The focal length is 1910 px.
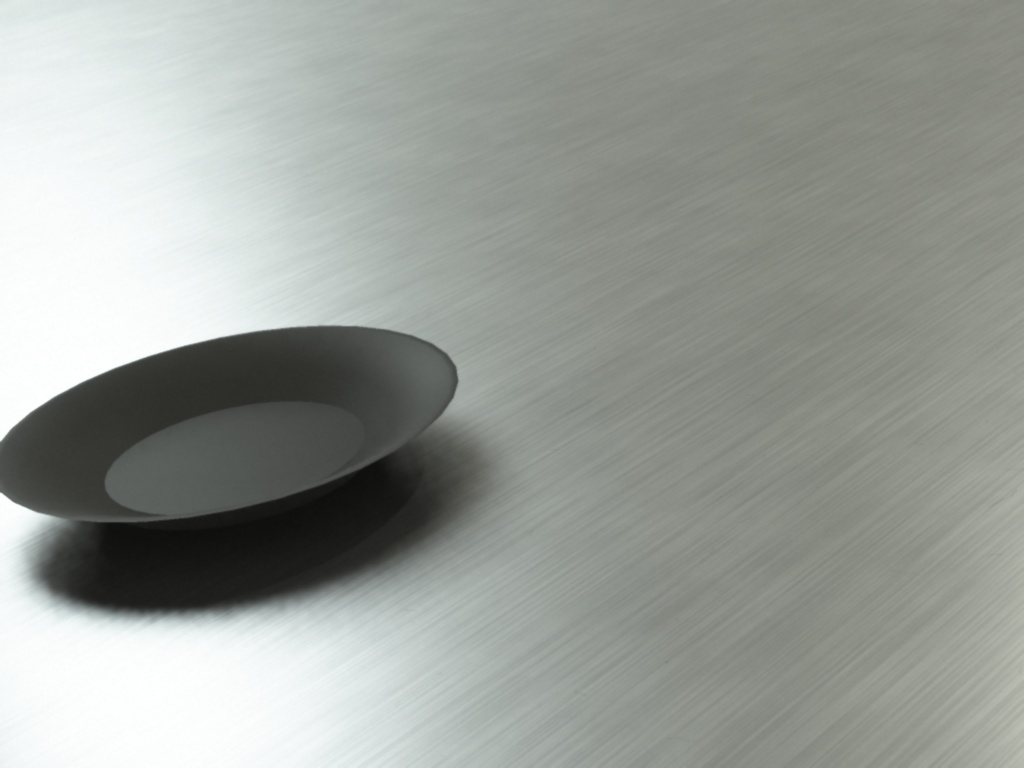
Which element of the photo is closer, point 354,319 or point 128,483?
point 128,483

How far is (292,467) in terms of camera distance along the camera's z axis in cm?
64.5

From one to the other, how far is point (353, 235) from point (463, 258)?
3.13 inches

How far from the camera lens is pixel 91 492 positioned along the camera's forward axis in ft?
2.112

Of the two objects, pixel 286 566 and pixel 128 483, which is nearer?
pixel 286 566

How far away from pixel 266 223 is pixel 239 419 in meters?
0.263

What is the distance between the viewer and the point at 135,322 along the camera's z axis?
826 mm

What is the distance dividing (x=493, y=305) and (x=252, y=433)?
0.458 ft

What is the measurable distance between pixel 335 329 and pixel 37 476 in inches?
5.16

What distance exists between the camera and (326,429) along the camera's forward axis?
2.202 ft

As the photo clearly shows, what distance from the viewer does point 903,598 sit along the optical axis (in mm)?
512

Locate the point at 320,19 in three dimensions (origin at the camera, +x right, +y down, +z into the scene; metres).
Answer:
(-0.143, -0.272, 1.422)

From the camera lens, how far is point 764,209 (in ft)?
2.757

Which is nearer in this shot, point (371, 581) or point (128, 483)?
point (371, 581)

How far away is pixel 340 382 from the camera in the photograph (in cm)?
69.8

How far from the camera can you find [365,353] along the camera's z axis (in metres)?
0.704

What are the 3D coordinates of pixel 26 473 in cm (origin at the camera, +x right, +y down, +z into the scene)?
(-16.4, 3.0, 64.4)
